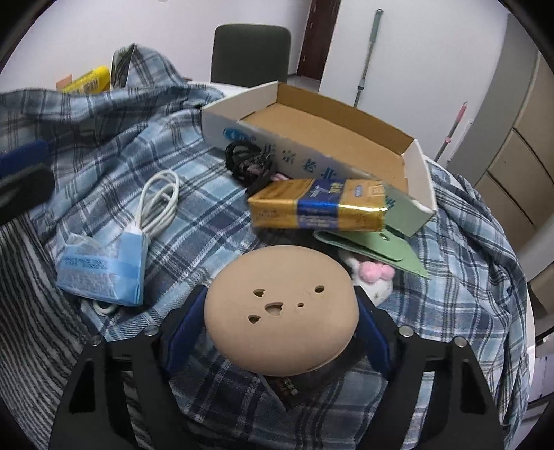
distance from camera to point (135, 251) (mm):
98
point (318, 104) camera range (mm):
290
d(point (208, 61), point (420, 219)) (mm):
2345
deeper of point (128, 207) and point (395, 312):
point (128, 207)
estimated 3D distance, point (395, 312) to point (135, 251) (mm):
181
direct distance point (128, 207)–point (333, 333) (mm):
190
depth to point (420, 219) (mm):
158
